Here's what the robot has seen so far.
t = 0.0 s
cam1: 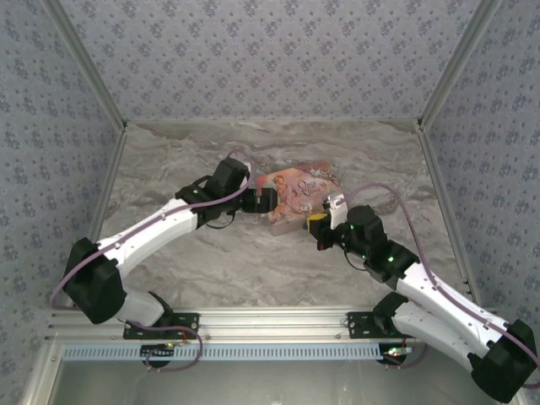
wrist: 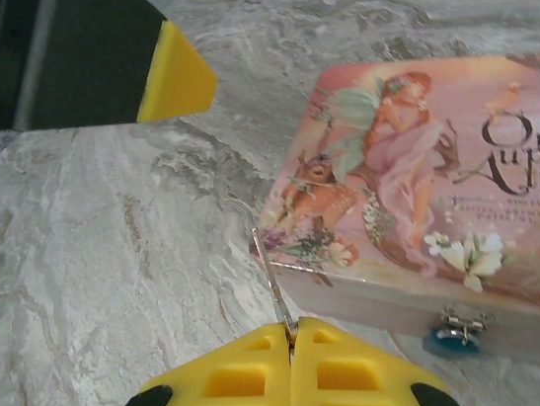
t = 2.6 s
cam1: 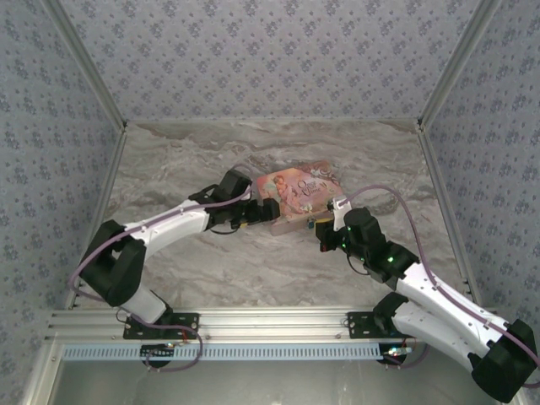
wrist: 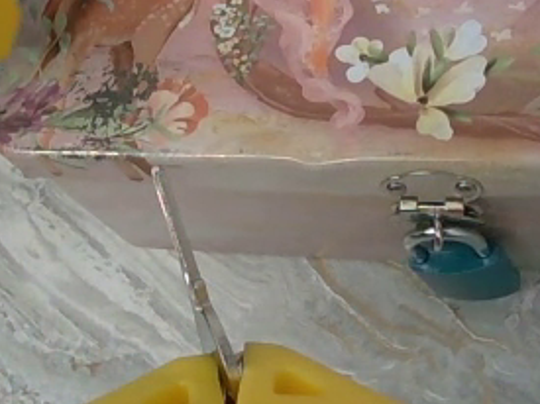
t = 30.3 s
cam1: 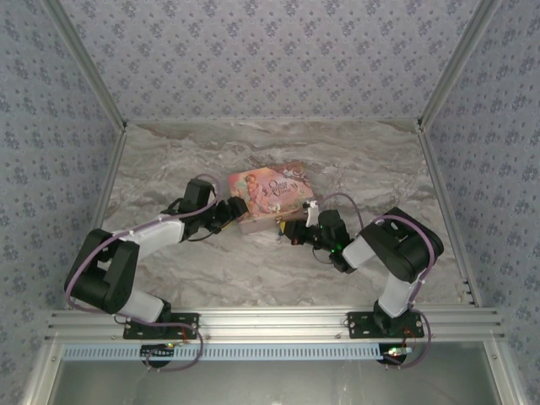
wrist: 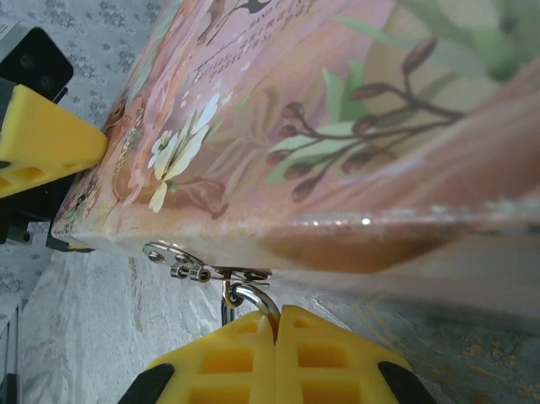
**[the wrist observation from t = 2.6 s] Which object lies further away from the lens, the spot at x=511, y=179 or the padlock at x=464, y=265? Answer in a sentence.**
For the spot at x=511, y=179 versus the padlock at x=464, y=265, the deeper object is the padlock at x=464, y=265.

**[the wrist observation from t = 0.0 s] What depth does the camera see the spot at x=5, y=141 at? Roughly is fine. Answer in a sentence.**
The distance between the lens and the spot at x=5, y=141 is 64cm.

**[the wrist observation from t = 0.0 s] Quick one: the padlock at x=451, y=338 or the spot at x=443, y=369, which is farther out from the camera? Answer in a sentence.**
Out of the spot at x=443, y=369 and the padlock at x=451, y=338, the one further from the camera is the spot at x=443, y=369.

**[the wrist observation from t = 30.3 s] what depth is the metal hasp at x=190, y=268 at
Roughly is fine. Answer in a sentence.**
From where the picture was taken, the metal hasp at x=190, y=268 is about 9cm away.

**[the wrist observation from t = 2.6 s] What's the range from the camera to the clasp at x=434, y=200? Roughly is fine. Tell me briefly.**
The scene depth at the clasp at x=434, y=200 is 19cm.

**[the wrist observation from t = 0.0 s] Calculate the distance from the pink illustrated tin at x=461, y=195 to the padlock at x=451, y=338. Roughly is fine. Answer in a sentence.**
The pink illustrated tin at x=461, y=195 and the padlock at x=451, y=338 are 8cm apart.

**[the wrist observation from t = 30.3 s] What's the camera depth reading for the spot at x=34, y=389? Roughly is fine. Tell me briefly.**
The spot at x=34, y=389 sits 34cm from the camera.

